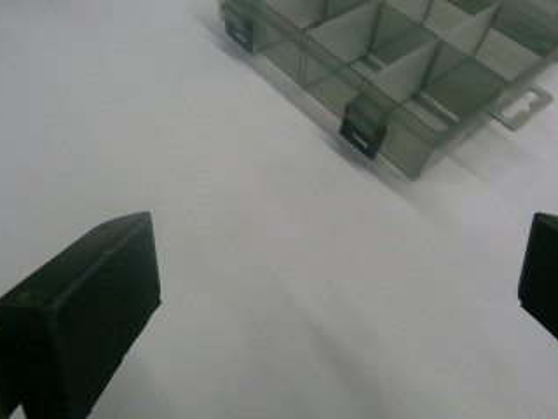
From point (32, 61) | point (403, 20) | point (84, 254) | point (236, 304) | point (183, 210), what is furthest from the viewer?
point (32, 61)

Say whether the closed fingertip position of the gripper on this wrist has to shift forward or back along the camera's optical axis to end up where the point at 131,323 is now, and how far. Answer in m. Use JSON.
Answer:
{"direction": "back", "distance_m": 0.032}

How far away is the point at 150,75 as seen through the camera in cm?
25.3

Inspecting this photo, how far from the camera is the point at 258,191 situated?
20.9 centimetres

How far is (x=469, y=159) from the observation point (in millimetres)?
222

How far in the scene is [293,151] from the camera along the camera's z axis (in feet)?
0.733

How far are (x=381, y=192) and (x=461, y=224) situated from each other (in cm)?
4.6

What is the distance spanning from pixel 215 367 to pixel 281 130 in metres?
0.138

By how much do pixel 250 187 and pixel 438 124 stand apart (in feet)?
0.423

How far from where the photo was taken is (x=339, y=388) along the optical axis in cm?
15.9

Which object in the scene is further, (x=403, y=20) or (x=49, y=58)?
(x=49, y=58)

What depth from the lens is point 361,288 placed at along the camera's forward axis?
18.1 cm

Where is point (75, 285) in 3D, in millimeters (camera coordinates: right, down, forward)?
(-33, 13, 64)

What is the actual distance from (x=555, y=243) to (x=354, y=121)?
0.460 feet

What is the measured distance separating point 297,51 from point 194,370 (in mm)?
181

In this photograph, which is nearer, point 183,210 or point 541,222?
point 541,222

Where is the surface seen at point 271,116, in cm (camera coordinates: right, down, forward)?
(-0.4, -5.8, 23.7)

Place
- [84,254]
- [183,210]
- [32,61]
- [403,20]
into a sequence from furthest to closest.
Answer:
[32,61] > [403,20] > [183,210] > [84,254]

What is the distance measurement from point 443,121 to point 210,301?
0.181 metres

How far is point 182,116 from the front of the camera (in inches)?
9.29

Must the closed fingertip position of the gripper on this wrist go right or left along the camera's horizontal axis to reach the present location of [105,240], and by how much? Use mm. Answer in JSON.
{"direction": "left", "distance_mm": 50}

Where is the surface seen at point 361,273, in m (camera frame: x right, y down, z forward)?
(0.041, 0.031, 0.185)

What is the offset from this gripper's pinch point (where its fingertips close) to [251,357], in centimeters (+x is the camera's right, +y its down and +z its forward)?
(-2.7, 5.8, 5.4)

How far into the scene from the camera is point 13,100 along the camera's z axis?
0.239 metres

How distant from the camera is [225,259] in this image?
18.9 cm

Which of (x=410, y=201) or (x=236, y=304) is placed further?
(x=410, y=201)

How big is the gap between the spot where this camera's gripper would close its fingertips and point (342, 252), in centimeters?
8.3
